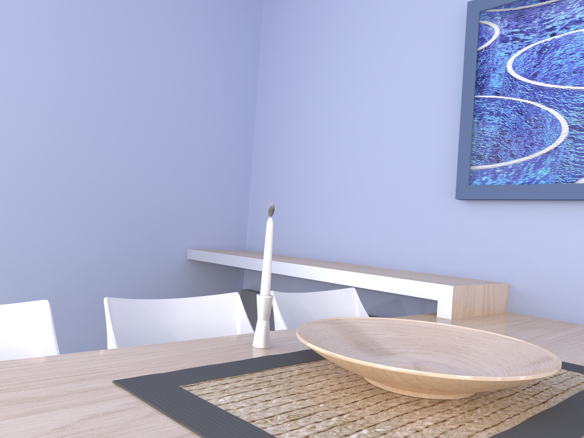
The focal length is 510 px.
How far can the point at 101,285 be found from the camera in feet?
9.21

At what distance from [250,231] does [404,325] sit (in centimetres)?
232

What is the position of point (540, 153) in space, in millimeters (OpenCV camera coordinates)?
(996, -264, 2024)

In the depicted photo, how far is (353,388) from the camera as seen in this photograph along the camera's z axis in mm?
925

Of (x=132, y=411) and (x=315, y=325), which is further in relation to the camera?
(x=315, y=325)

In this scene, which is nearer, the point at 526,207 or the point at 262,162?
the point at 526,207

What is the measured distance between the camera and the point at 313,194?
3045 mm

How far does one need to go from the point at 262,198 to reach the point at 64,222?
4.10 ft

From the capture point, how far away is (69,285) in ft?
8.83

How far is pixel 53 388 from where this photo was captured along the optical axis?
32.4 inches

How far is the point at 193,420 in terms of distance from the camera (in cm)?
72

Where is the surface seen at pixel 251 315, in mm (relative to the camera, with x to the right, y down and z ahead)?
(-264, 622, 3273)

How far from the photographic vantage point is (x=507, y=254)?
7.11 ft

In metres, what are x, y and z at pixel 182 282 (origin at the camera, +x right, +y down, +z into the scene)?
(-0.68, 0.39, 3.15)

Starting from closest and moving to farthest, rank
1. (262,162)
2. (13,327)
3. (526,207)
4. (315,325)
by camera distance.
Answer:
(315,325) < (13,327) < (526,207) < (262,162)

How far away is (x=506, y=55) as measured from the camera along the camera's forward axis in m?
2.15

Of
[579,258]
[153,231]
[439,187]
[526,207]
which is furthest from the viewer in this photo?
[153,231]

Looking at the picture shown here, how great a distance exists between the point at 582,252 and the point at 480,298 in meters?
0.42

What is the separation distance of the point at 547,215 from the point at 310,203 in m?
1.37

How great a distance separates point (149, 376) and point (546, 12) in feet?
6.72

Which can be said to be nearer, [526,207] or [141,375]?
[141,375]

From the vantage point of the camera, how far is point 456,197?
89.7 inches

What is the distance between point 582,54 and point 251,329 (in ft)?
5.30
